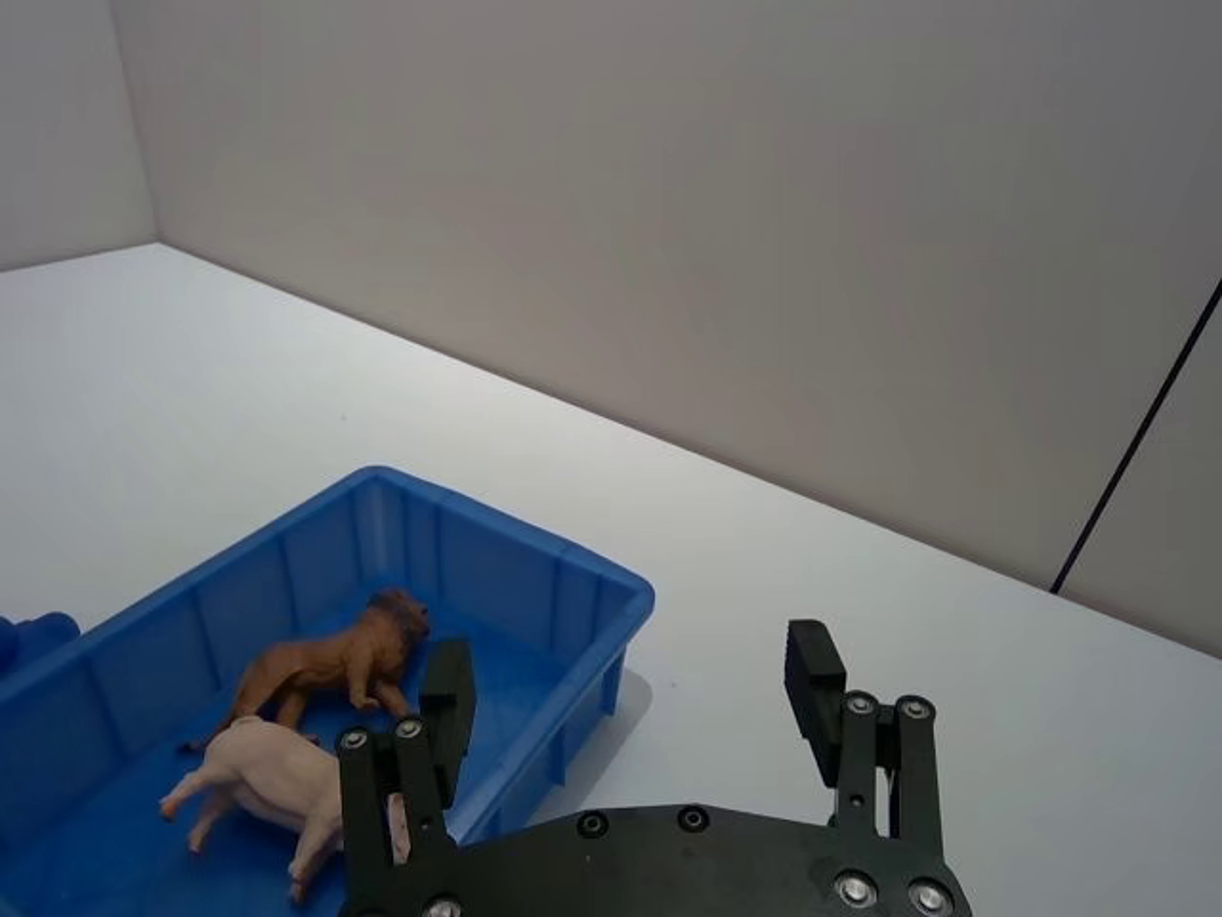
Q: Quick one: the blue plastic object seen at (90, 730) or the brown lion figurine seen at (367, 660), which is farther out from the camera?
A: The brown lion figurine.
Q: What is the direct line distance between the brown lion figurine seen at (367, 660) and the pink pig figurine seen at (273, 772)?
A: 6.9 cm.
